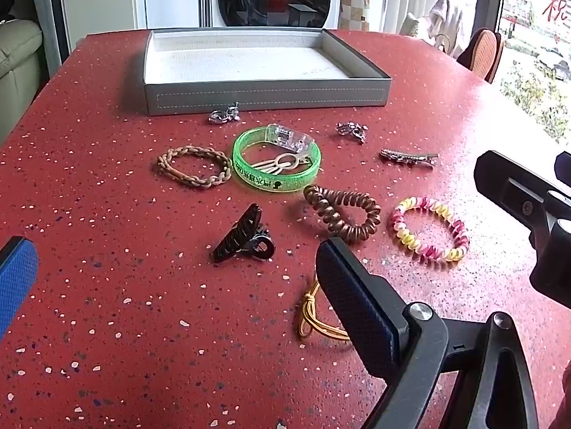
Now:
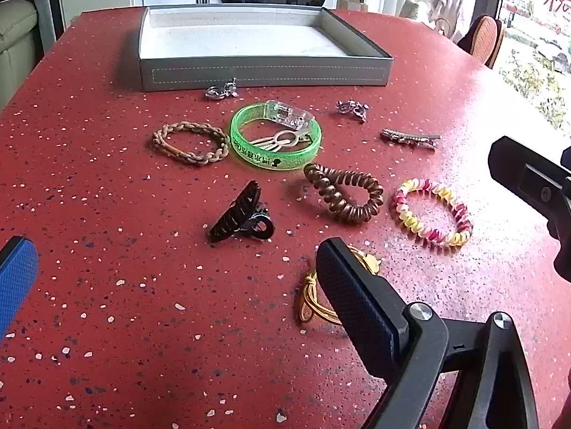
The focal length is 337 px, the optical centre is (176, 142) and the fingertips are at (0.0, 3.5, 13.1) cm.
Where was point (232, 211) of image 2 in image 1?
[234, 232]
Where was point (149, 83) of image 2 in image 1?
[154, 107]
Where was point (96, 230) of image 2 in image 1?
[104, 251]
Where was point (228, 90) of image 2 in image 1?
[230, 114]
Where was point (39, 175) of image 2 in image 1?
[47, 197]
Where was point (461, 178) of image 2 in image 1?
[459, 195]
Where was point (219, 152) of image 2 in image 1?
[222, 176]
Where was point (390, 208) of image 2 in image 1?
[387, 226]
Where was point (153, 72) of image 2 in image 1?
[158, 96]
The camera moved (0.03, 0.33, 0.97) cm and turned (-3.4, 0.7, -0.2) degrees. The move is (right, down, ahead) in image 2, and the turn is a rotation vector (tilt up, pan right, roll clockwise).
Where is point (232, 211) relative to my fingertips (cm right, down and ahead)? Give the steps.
Same point in image 1: (234, 232)
Lens distortion: small
Corrected for the turn = (234, 232) rotated by (3.4, -0.7, 0.2) degrees = (229, 211)
Parallax in x = 229 - 232 = -3 px, too small to triangulate
Depth by eye: about 19.3 cm
Right of the camera = (x - centre x) * depth / focal length = (232 - 176) * 19.3 / 337 = 3.2 cm
Down from the camera = (y - centre y) * depth / focal length = (211 - 142) * 19.3 / 337 = 4.0 cm
From the fingertips = (right, down, depth) - fingertips = (3.2, 4.0, 19.3) - (0.0, 3.5, 13.1) = (3.2, 0.5, 6.2) cm
Would the fingertips close on that exact spot? no
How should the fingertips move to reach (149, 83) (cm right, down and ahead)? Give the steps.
Same point in image 1: (154, 107)
Lens distortion: small
Corrected for the turn = (154, 107) rotated by (3.4, -0.7, 0.2) degrees = (150, 87)
Parallax in y = 87 - 83 = 4 px, too small to triangulate
Depth by eye: about 33.6 cm
Right of the camera = (x - centre x) * depth / focal length = (149 - 176) * 33.6 / 337 = -2.7 cm
Down from the camera = (y - centre y) * depth / focal length = (83 - 142) * 33.6 / 337 = -5.9 cm
From the fingertips = (right, down, depth) - fingertips = (-2.7, -5.9, 33.6) - (0.0, 3.5, 13.1) = (-2.7, -9.4, 20.5) cm
Would the fingertips close on that exact spot? no
